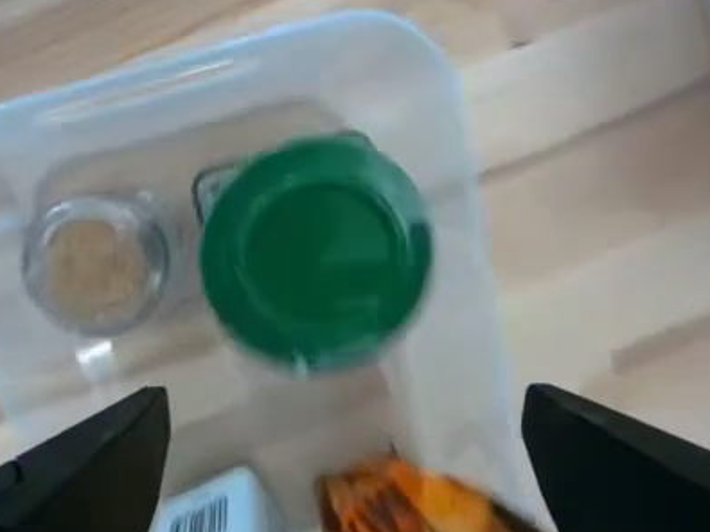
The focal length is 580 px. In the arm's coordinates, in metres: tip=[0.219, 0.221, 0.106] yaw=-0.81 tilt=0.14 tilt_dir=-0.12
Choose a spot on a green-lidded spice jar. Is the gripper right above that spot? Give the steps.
Green-lidded spice jar: at (317, 230)
Going straight down, the gripper lands at: (290, 279)
Offset right in the image ~ -0.006 m, after correcting for the viewing angle (in raw pixels, the point is right of the landing spot)
Offset up in the image ~ 0.033 m
Image right, in the arm's axes = (cos(yaw), sin(yaw)) = (cos(-0.81), sin(-0.81)) = (0.689, -0.724)
Image up, in the arm's axes = (-sin(yaw), cos(yaw)) = (0.724, 0.689)
Move = offset right * image right + offset up * image up = -0.006 * (0.689, -0.724) + 0.033 * (0.724, 0.689) = (0.020, 0.027) m
Goal = tip + move = (0.219, 0.221) + (0.020, 0.027) = (0.239, 0.248) m
Length of the move = sqrt(0.020**2 + 0.027**2) = 0.034 m
Lined up (within 0.02 m)? 0.034 >= 0.02, so no
